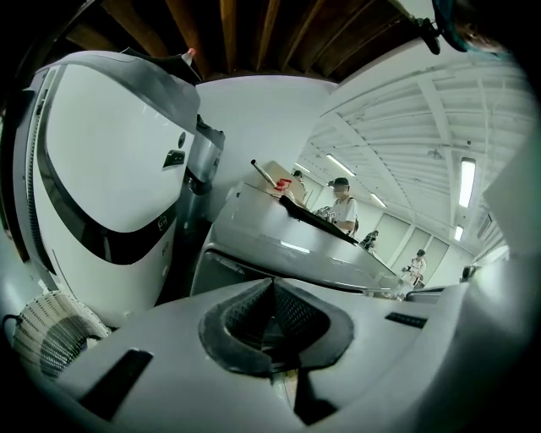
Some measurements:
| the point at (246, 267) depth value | 9.8 cm |
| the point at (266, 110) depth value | 118.1 cm |
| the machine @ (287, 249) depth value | 15.1 cm |
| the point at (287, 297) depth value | 7.7 cm |
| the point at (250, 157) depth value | 137.2 cm |
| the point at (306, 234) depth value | 25.9 cm |
